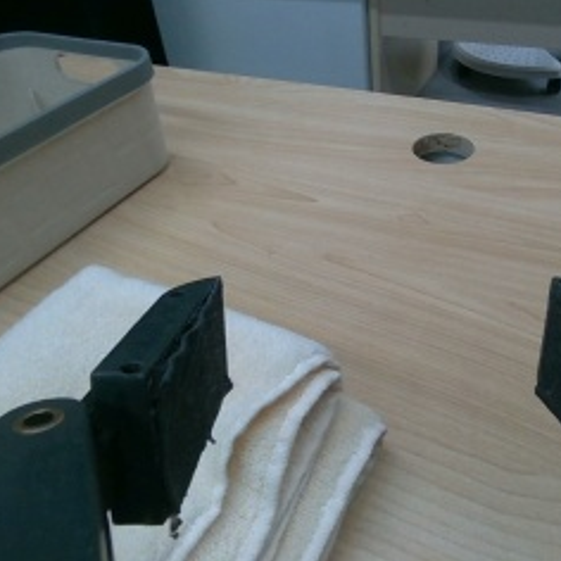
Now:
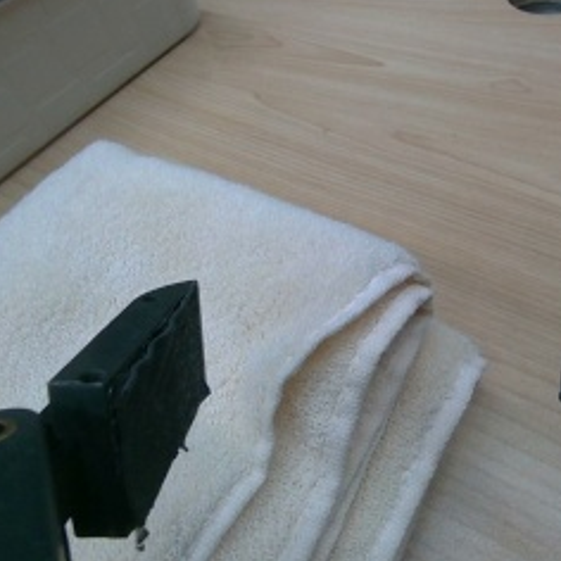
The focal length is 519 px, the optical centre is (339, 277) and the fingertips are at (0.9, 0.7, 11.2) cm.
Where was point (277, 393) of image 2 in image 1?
[229, 448]
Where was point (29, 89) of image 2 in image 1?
[28, 220]
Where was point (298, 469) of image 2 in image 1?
[244, 506]
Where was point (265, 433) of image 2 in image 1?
[220, 478]
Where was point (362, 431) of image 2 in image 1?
[291, 477]
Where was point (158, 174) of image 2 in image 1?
[141, 292]
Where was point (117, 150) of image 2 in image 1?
[107, 273]
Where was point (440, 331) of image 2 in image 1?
[350, 404]
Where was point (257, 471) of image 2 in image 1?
[214, 507]
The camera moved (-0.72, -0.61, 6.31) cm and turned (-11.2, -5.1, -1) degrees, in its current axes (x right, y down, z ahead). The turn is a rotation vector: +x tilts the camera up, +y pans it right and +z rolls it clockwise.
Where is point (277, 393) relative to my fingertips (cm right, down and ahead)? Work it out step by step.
In image 1: (229, 448)
Lens distortion: small
Without the rotation = (229, 448) rotated by (11.2, 5.1, 1) degrees = (278, 338)
Shift in y = 338 - 393 = -55 px
Pixels from centre = 338 - 277 = 61 px
Depth = (focal length * move down - pixels from centre * move ahead) / shift = (519 * (-0.61) - 61 * 6.31) / (-55) = (-316.59 - 384.91) / (-55) = -701.5 / (-55) = 12.8 cm
Right of the camera = (x - centre x) * depth / focal length = (277 - 339) * 12.8 / 519 = -1.5 cm
Down from the camera = (y - centre y) * depth / focal length = (393 - 277) * 12.8 / 519 = 2.9 cm
Offset = (right, down, depth) - fingertips = (-1.5, 2.9, 12.8) - (0.9, 0.7, 11.2) = (-2.4, 2.2, 1.6) cm
If I closed now, would that point be between the fingertips? no
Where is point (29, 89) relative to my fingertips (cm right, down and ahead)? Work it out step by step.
In image 1: (28, 220)
Lens distortion: small
Without the rotation = (28, 220) rotated by (11.2, 5.1, 1) degrees = (78, 114)
Shift in x = 78 - 29 = 49 px
Pixels from centre = 78 - 339 = -261 px
Depth = (focal length * move right - pixels from centre * move ahead) / shift = (519 * (-0.72) - (-261) * 6.31) / 49 = (-373.68 - (-1646.91)) / 49 = 1273.23 / 49 = 26.0 cm
Right of the camera: about -15.6 cm
Down from the camera: about -9.6 cm
Offset = (right, down, depth) - fingertips = (-15.6, -9.6, 26.0) - (0.9, 0.7, 11.2) = (-16.5, -10.3, 14.8) cm
If I closed now, would that point be between the fingertips? no
